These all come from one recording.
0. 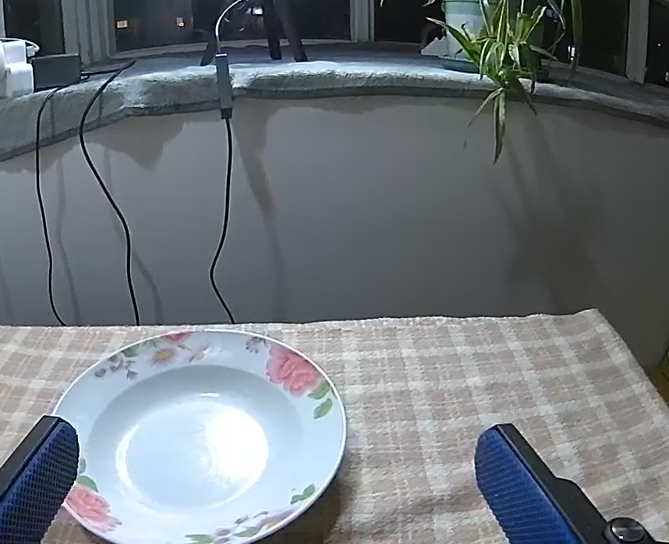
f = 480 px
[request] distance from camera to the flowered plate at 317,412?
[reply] 28.0 cm
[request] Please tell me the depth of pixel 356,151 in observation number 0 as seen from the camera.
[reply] 52.0 cm
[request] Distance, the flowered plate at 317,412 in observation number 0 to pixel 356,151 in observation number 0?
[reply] 32.5 cm
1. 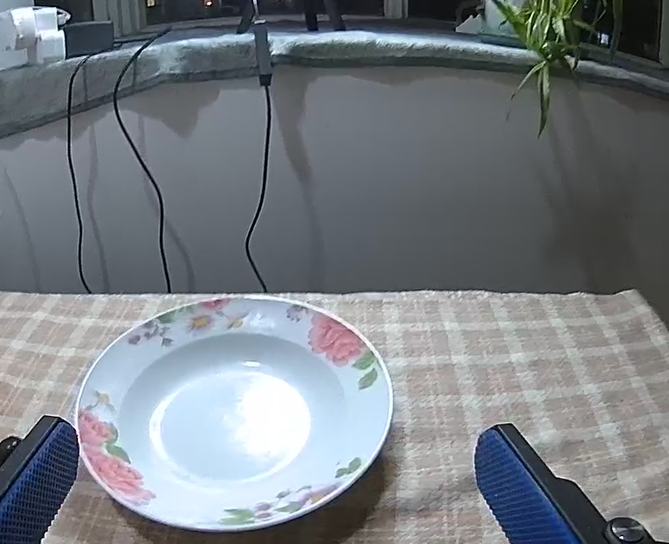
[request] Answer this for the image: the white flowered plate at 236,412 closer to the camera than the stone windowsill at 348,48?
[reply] yes
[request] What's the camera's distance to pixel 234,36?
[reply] 47.3 cm
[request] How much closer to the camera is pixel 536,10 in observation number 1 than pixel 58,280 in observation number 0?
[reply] 19.6 cm
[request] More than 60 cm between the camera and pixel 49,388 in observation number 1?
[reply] no
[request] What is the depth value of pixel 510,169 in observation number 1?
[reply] 53.0 cm
